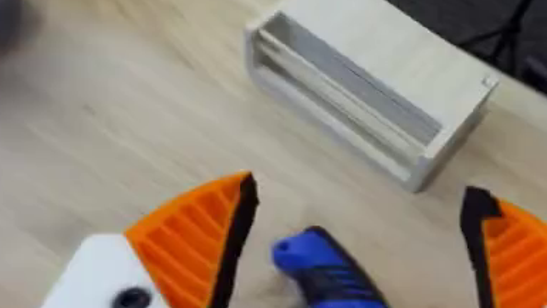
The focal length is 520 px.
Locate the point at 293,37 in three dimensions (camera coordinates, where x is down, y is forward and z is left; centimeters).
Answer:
(-9.8, 44.0, -1.7)

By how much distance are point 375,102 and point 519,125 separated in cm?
14.6

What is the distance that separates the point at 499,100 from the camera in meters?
0.462

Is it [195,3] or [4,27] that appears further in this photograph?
[195,3]

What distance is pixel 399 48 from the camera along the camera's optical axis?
418 mm

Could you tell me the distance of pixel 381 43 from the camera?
1.379ft

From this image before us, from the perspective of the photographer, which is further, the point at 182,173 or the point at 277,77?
the point at 277,77

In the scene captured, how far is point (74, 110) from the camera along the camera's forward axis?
44.7cm

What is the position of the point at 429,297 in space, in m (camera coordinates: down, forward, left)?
(0.106, 0.369, -0.115)

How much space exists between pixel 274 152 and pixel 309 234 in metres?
0.096

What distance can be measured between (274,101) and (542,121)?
0.245 m

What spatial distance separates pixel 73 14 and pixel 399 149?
1.033 feet

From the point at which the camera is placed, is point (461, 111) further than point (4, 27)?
No

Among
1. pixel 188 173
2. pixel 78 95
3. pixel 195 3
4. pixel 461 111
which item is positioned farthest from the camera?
pixel 195 3

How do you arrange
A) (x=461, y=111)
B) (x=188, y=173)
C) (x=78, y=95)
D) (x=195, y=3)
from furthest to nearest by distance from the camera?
(x=195, y=3) → (x=78, y=95) → (x=188, y=173) → (x=461, y=111)

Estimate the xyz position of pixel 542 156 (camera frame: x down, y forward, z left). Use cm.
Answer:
(0.2, 43.1, -23.6)

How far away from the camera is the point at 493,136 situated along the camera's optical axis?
1.446 feet

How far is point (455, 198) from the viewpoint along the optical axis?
0.410 metres

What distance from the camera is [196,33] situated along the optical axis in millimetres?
490

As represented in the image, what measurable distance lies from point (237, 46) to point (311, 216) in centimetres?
17.9

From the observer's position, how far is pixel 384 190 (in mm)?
413

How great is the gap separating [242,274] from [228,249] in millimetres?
209

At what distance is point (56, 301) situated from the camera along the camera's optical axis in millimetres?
156
